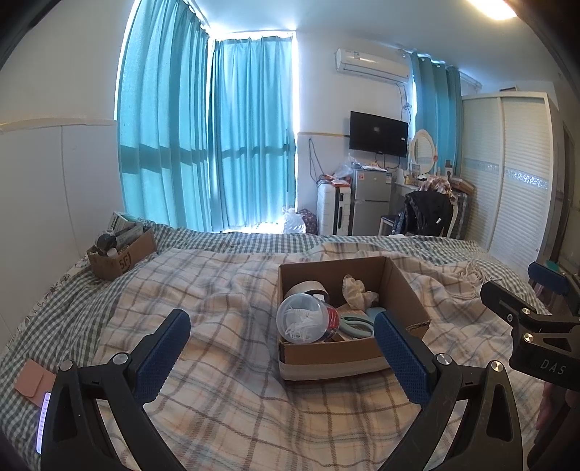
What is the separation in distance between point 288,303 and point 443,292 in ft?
1.239

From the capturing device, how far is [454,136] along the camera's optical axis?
1.945 m

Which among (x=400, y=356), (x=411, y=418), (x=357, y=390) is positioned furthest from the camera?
(x=357, y=390)

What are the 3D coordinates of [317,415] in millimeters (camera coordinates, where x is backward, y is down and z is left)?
(-241, 230, -49)

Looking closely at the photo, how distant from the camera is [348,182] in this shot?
207.1 centimetres

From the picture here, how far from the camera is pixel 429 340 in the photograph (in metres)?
0.314

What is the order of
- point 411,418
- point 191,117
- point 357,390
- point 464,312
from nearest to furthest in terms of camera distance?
point 411,418 → point 357,390 → point 464,312 → point 191,117

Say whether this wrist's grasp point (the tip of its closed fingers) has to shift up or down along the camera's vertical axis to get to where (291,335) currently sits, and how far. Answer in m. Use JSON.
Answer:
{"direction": "down", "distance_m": 0.071}

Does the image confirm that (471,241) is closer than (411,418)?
No

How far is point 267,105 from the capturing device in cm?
209.4

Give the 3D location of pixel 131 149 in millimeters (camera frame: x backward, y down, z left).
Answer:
(-875, -506, 775)

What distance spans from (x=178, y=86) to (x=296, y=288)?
5.656ft

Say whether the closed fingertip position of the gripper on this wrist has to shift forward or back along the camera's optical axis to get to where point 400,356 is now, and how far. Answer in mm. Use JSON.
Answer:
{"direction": "back", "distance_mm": 55}

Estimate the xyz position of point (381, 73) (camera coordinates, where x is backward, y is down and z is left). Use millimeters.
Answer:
(-1716, -1934, -1100)

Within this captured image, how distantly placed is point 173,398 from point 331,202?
2019 millimetres

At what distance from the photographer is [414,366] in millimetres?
64

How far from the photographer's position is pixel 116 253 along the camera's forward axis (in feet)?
1.650

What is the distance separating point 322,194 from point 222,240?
1.598 meters

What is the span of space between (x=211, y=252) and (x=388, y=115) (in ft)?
8.123

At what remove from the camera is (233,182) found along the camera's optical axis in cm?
241.7

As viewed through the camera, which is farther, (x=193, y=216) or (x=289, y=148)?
(x=289, y=148)

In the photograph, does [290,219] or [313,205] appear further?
[313,205]

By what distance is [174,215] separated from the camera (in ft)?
4.708

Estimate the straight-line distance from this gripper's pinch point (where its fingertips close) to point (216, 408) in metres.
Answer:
0.177

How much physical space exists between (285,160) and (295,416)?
8.008ft

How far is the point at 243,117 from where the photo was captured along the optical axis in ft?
6.997

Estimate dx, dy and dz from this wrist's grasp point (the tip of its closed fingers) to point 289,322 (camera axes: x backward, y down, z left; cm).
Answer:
(-13.4, 5.7, -1.0)
